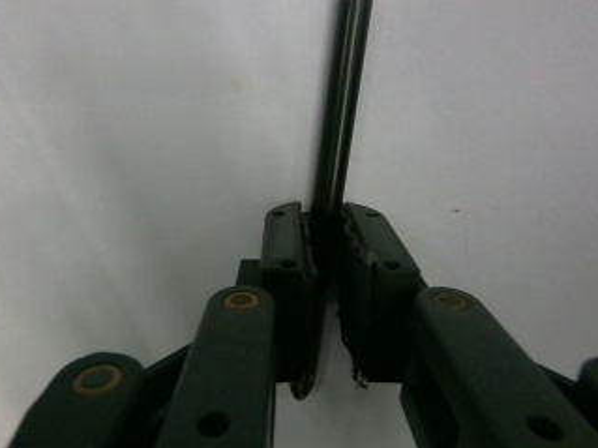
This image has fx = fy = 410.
**Question:** How far does the thin black pen seen at (x=340, y=104) lie from the point of view of this shot?
A) 4.8 cm
B) 9.6 cm
C) 6.8 cm
D) 3.4 cm
**Answer:** B)

**Question:** 20 cm: is the point at (x=89, y=17) farther than that from the camera?
A) Yes
B) No
**Answer:** B)

**Question:** What's the camera depth reading for the point at (x=55, y=23)?
A) 13.5 cm
B) 9.4 cm
C) 19.4 cm
**Answer:** B)

**Question:** If I drew a straight line from the point at (x=514, y=74) to the thin black pen seen at (x=340, y=104), how long would it be?
A) 2.0 cm
B) 4.2 cm
**Answer:** B)

**Question:** Next, the distance between the point at (x=107, y=259) and the point at (x=89, y=17).
A) 6.0 cm
B) 9.9 cm
**Answer:** A)

**Question:** How much is the distance from the point at (x=14, y=263) to the point at (x=55, y=23)?
A) 11.9 cm
B) 6.4 cm
**Answer:** B)

